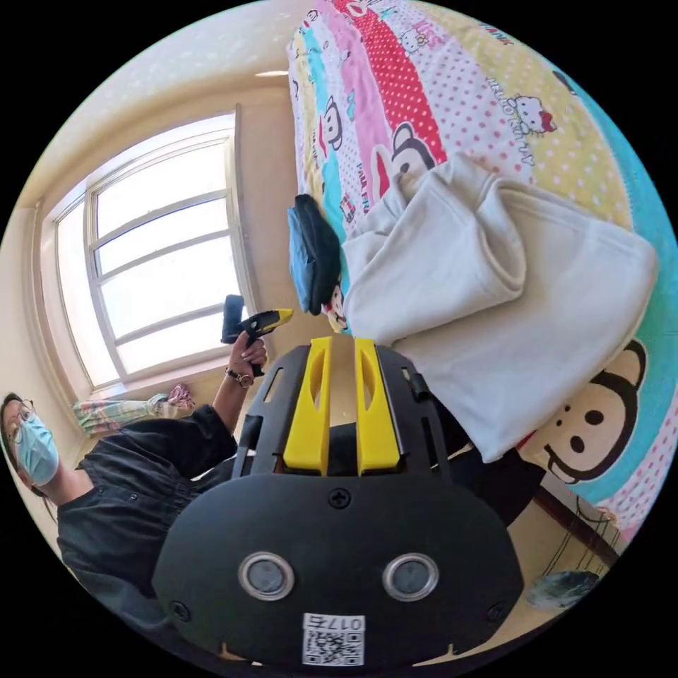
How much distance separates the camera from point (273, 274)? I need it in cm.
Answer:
94.4 cm.
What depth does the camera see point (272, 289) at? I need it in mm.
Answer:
Somewhere near 976 mm.
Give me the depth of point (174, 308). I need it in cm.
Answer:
The camera is 93.2 cm from point (174, 308).
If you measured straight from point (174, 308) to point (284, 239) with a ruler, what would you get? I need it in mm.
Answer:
It's about 777 mm.
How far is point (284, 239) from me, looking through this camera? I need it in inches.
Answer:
34.7 in or so.
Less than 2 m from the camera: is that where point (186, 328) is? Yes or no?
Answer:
yes
